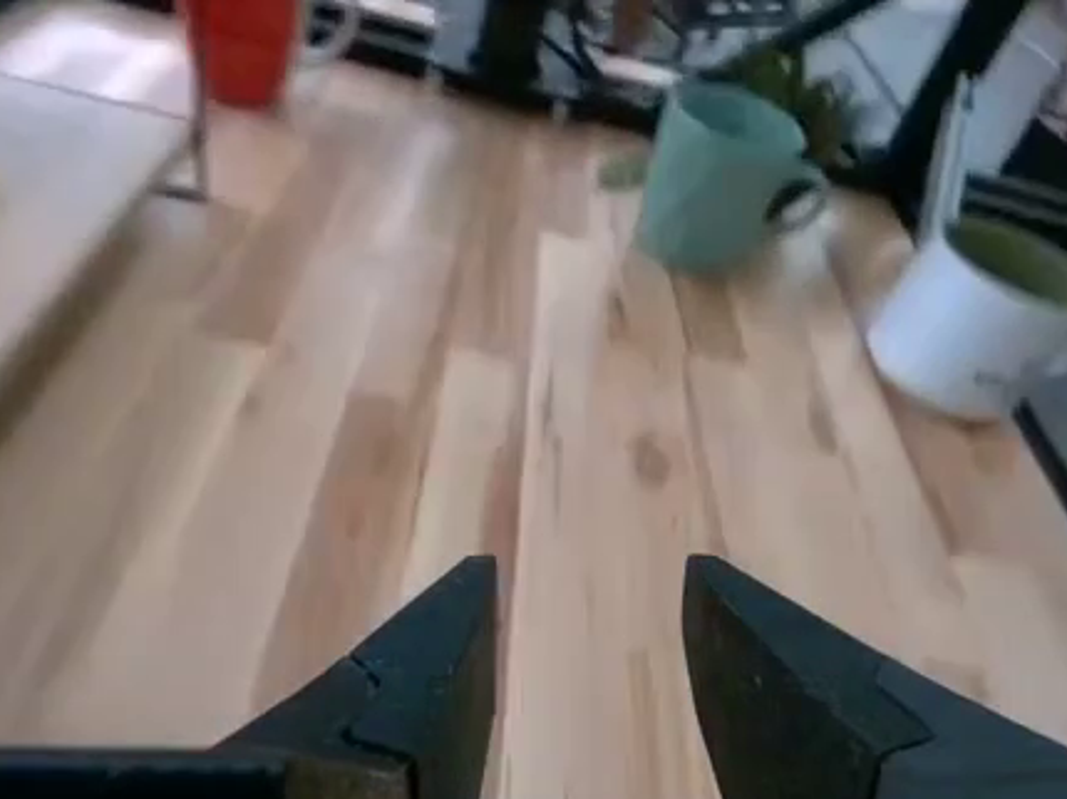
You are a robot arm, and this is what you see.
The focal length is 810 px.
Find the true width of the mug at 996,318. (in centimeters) 9.9
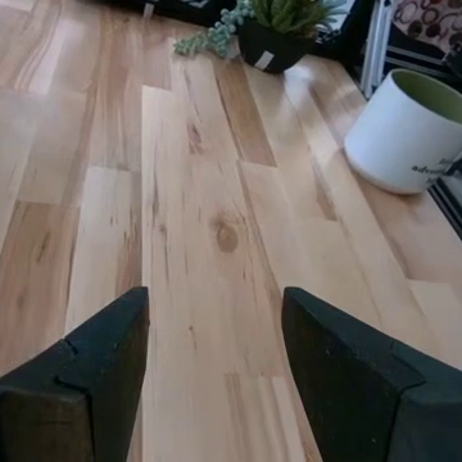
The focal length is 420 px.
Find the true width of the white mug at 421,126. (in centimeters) 9.5
